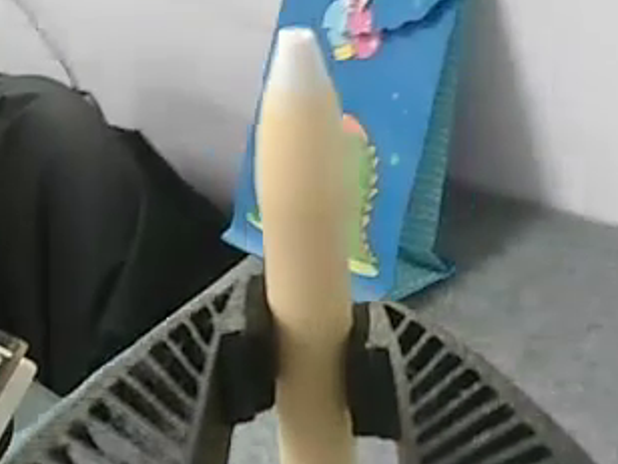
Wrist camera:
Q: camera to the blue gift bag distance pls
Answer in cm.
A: 66.5 cm.
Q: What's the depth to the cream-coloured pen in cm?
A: 11.5 cm.
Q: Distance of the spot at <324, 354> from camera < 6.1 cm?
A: Nope.
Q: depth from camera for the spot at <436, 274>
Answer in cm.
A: 65.5 cm.
